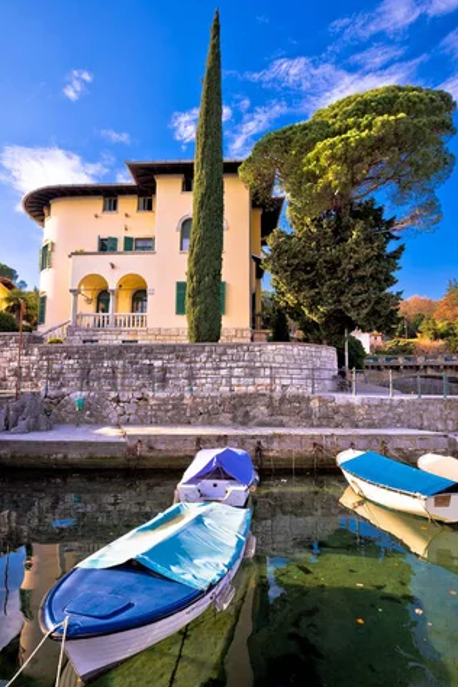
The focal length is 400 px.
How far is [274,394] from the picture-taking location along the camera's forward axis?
14885 mm

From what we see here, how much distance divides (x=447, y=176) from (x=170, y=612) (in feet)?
65.7

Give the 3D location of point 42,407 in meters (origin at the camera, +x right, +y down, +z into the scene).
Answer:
(-6.60, 2.27, 13.98)

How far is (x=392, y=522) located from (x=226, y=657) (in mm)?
5675

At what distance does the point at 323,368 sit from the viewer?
16.8m

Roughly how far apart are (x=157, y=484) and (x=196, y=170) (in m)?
14.1

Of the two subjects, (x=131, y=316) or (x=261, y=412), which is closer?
(x=261, y=412)

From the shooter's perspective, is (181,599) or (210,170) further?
(210,170)

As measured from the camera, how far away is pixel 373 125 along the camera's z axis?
16209 millimetres

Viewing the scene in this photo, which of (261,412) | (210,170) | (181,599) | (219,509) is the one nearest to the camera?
(181,599)

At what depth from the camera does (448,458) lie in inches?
404

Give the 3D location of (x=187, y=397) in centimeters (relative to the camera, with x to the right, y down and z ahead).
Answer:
(-154, 199, 1477)

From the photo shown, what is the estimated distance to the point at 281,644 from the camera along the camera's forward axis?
15.5ft

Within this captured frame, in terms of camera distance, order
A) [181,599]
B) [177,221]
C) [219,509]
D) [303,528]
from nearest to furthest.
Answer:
[181,599] → [219,509] → [303,528] → [177,221]

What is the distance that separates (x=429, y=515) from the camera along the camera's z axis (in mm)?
8481

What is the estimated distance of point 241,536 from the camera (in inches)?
226

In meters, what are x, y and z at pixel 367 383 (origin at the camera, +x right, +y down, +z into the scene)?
(7.19, 2.05, 21.28)

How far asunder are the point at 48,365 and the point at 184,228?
35.0ft

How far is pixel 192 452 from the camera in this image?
39.5ft

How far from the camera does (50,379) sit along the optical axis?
15.2 meters

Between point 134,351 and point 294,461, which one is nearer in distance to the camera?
point 294,461

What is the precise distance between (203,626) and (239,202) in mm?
20151

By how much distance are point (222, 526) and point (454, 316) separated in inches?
2332
